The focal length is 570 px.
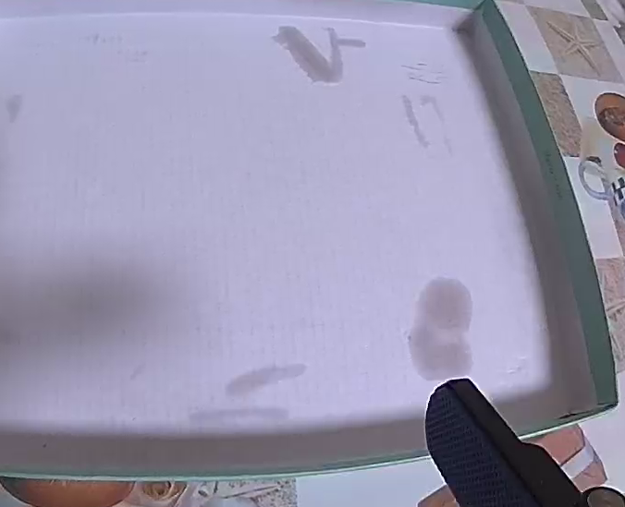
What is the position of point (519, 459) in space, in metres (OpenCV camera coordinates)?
(0.034, 0.033, 0.083)

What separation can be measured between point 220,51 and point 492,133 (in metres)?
0.151

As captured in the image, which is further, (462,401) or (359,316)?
(359,316)

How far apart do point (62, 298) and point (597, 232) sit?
0.275 meters

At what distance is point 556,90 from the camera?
0.327m

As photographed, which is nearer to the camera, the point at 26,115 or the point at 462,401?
the point at 462,401

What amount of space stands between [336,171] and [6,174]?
15.0 cm

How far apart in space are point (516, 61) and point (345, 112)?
0.345 feet

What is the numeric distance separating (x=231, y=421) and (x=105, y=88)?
0.164 m

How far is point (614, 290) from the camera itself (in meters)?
0.281

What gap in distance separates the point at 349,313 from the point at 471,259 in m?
0.067

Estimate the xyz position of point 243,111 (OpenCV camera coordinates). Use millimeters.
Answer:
(-32, -67, 261)

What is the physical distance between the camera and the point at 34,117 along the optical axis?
9.24 inches

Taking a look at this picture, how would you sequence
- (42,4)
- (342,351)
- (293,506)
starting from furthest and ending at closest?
(42,4) → (342,351) → (293,506)

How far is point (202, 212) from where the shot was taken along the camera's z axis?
238 millimetres

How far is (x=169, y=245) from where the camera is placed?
0.228 m

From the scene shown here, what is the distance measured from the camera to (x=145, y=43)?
0.264m

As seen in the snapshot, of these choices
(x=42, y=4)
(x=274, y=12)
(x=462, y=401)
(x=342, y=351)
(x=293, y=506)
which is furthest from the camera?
(x=274, y=12)

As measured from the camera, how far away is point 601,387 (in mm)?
232

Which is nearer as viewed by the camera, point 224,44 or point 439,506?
point 439,506

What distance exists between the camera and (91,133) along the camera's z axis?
238 mm

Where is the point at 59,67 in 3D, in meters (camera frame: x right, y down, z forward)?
(-0.121, -0.091, 0.247)

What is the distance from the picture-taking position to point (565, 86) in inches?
13.02
